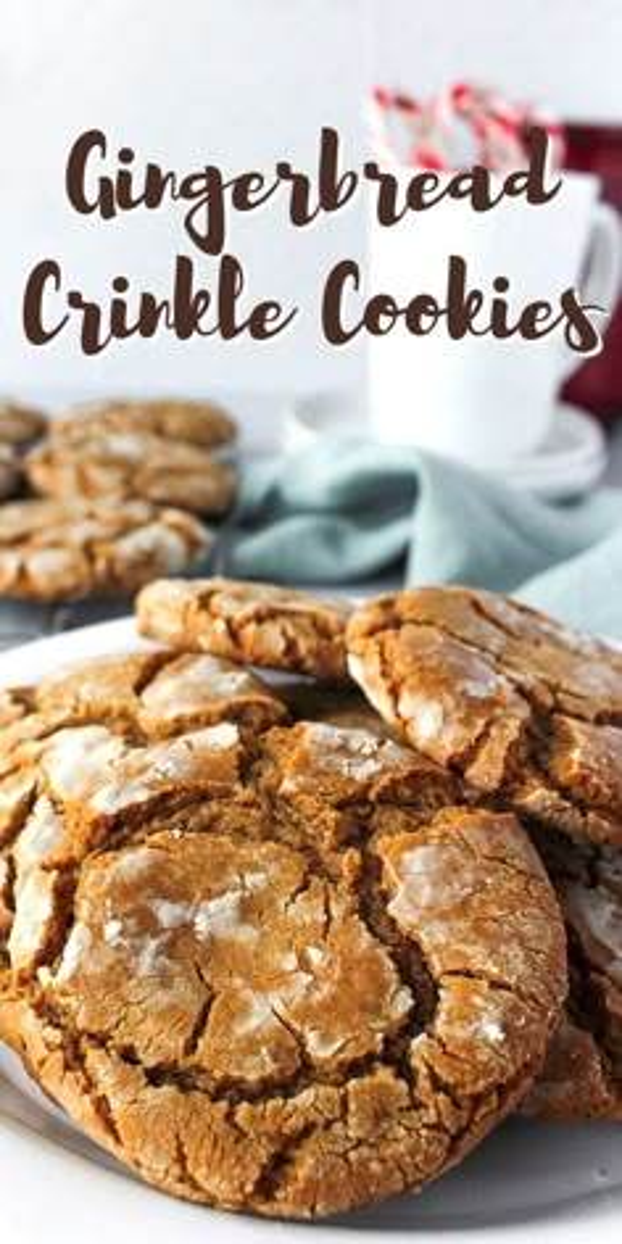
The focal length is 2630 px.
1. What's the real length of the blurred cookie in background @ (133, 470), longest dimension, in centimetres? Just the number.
7.5
